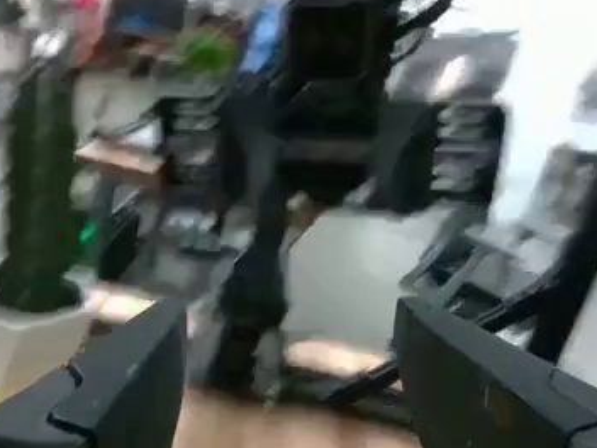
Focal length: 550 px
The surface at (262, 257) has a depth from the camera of 66 cm.
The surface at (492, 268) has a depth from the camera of 223 cm.
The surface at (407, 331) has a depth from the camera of 10 cm.
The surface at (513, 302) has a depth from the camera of 67 cm.
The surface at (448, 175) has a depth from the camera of 30 cm.
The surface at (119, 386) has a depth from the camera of 7 cm.
